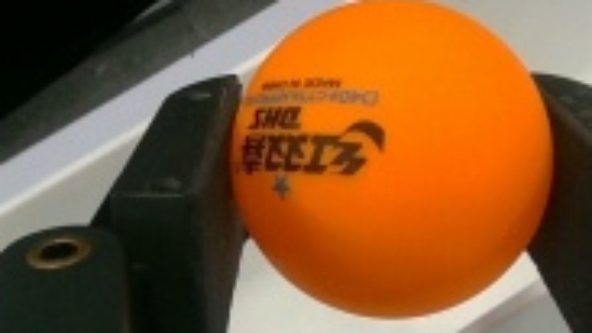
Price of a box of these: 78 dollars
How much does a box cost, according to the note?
A box costs 78 dollars.
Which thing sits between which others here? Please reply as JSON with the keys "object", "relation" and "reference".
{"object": "orange ball", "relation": "between", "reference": "dark gripper jaws"}
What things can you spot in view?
I can see an orange ball, dark gripper jaws and a white surface.
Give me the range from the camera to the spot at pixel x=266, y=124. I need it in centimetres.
8.6
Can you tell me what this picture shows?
It shows a close-up of an orange ball with upside-down printing on it, between two dark gripper jaws above a white surface.
